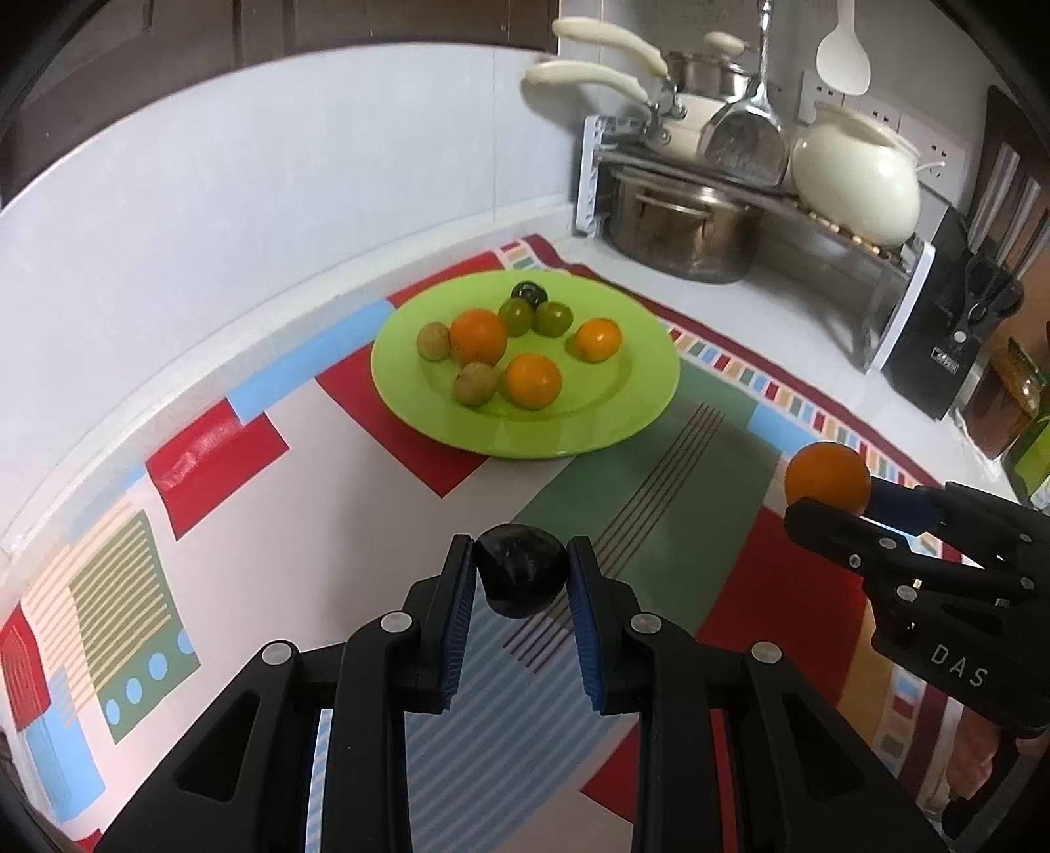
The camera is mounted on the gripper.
Compared with the steel pot located at (683, 229), is the dark fruit located at (523, 563) the object that calls for a narrower grip from the robot hand? -> Yes.
Is it a mistake to try to cover the dark fruit located at (523, 563) with a cloth cut exactly to the outline of the steel pot located at (683, 229)? -> No.
If the goal is to get the steel pot located at (683, 229) nearer the photo's vertical midline, should I tap its right or left side? -> Right.
